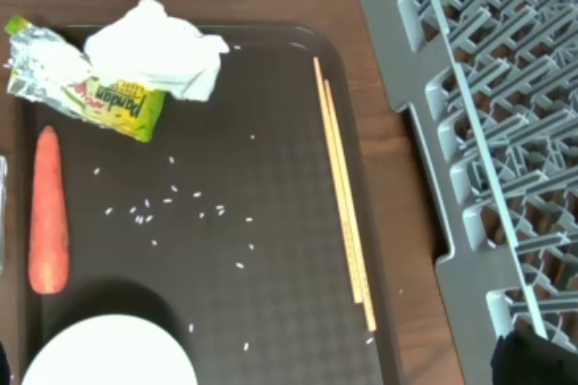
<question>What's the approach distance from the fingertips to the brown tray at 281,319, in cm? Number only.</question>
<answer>26.6</answer>
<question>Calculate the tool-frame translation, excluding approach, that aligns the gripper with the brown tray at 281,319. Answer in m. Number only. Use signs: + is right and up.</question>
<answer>(0.025, -0.227)</answer>
